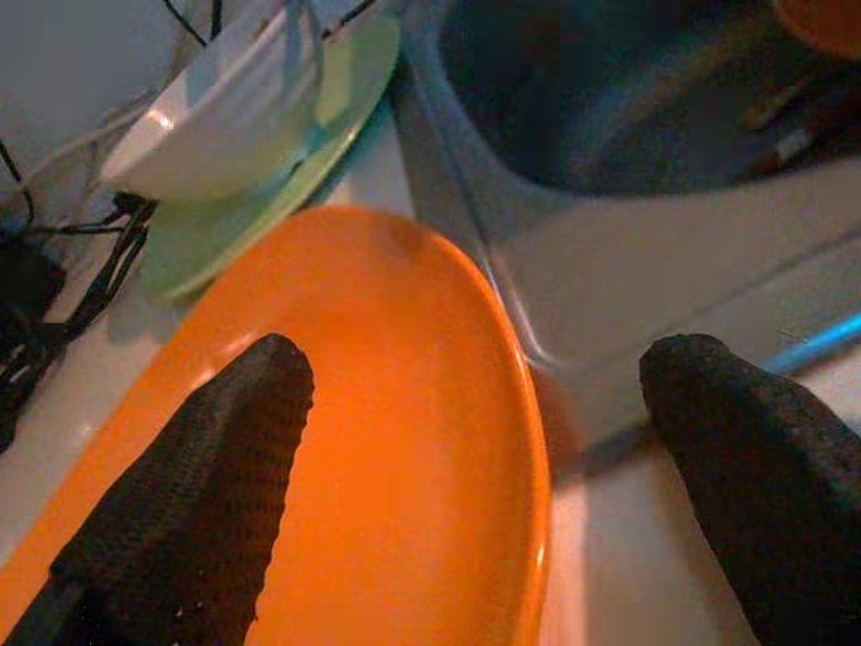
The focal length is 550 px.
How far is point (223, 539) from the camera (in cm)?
6.7
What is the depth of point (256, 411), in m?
0.078
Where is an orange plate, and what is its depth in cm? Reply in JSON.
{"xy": [410, 541], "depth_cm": 12.9}
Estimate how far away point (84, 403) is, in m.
0.344
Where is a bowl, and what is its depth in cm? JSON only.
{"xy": [232, 121], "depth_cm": 26.8}
